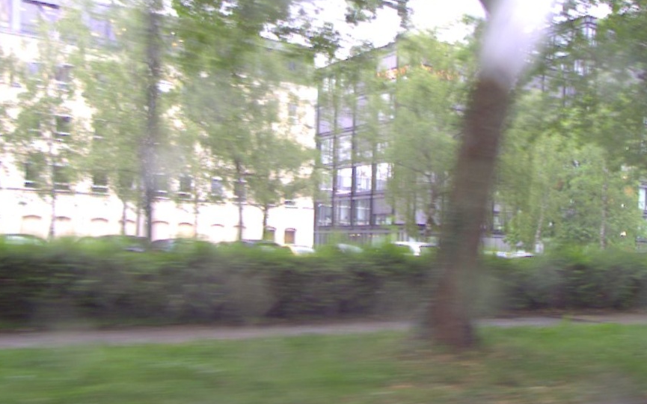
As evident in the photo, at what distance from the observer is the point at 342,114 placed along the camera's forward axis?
119 feet

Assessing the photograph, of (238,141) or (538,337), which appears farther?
(238,141)

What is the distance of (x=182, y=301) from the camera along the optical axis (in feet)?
46.7

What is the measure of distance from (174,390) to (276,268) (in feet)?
23.7

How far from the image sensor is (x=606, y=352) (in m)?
11.3

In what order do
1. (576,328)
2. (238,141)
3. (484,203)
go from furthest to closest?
(238,141)
(576,328)
(484,203)

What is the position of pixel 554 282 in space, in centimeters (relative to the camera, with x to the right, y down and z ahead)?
(622, 208, 1975)

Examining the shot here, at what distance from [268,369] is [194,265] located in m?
5.66

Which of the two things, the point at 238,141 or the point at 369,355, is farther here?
the point at 238,141

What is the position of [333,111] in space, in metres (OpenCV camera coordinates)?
(0.52, -4.29, 37.07)

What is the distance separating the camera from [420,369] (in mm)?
9410

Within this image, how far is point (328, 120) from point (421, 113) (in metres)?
4.51

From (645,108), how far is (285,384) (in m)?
18.9

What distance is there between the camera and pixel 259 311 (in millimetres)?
15013

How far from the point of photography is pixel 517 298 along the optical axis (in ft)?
62.6

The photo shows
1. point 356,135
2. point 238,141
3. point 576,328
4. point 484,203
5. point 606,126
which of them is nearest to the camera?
point 484,203

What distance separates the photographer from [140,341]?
32.2 feet

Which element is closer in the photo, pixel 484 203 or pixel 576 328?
pixel 484 203

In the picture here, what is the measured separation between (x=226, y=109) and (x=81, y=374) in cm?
2270

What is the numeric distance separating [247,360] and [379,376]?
1803 millimetres

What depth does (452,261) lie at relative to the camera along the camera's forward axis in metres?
10.7

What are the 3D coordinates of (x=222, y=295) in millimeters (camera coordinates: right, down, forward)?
(-1982, 1768, 14345)

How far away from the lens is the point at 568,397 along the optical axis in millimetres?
8500
